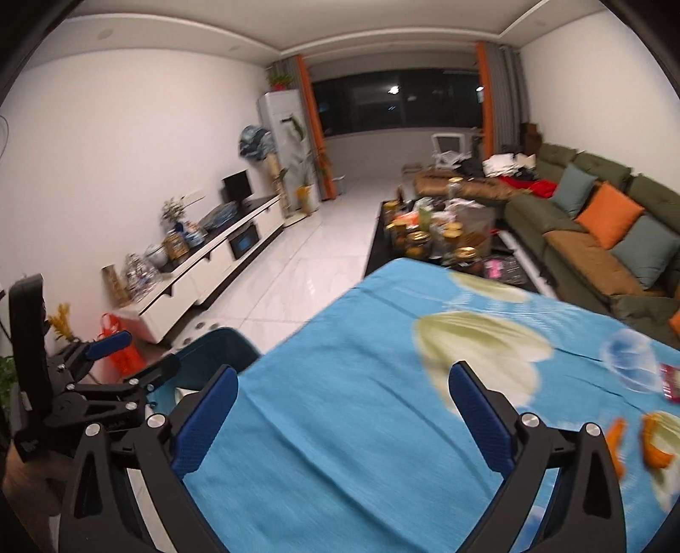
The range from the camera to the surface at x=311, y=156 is 3.6 metres.
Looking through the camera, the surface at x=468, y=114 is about 3.3 metres away.
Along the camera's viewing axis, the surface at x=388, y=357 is 0.3 metres out.
